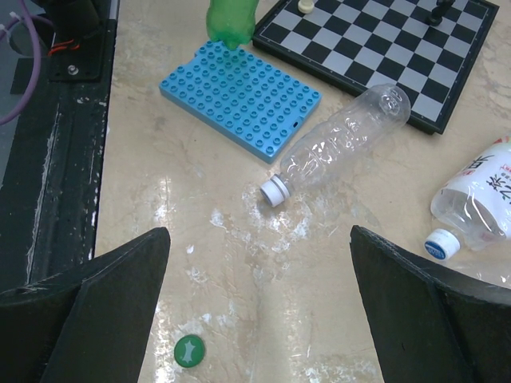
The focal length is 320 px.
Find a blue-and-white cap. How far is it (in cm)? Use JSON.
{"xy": [441, 245], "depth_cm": 32.5}
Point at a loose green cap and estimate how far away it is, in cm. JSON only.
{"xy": [189, 349], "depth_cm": 30.7}
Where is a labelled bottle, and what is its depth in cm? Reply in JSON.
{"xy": [479, 200], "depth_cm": 32.4}
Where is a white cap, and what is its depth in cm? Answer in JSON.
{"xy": [277, 192], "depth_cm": 35.7}
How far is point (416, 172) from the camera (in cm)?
41.6
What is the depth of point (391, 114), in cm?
38.6
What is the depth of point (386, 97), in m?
0.383
